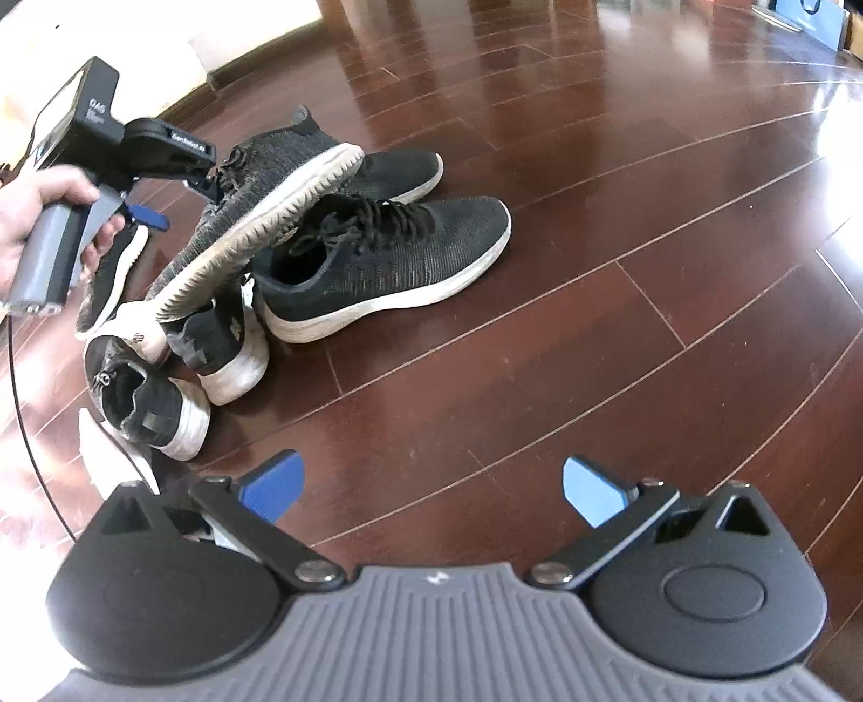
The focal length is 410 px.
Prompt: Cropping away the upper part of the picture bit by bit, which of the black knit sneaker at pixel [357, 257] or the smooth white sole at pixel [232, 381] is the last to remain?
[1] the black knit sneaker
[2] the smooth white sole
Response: 2

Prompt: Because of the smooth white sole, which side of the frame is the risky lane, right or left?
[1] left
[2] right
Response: 1

